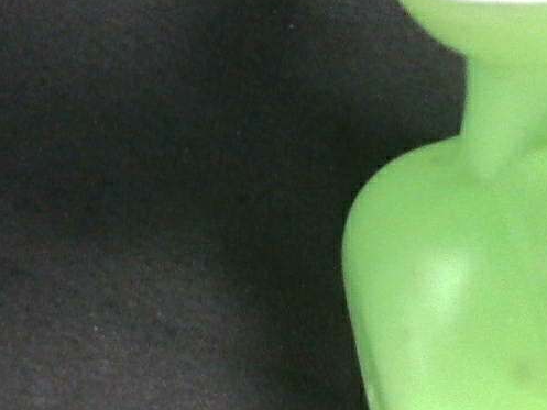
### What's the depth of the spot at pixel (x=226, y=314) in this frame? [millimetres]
About 172 millimeters.

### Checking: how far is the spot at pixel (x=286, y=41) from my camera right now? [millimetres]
About 171 millimeters.

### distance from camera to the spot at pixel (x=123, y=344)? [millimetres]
About 174 millimeters.

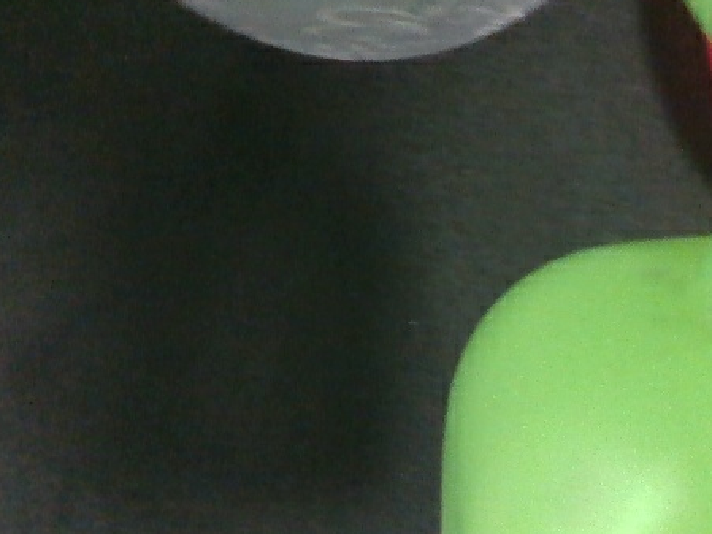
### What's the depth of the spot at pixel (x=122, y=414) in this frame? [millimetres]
About 263 millimeters.

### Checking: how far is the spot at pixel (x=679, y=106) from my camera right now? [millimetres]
About 247 millimeters.

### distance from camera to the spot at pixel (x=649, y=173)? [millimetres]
About 248 millimeters.

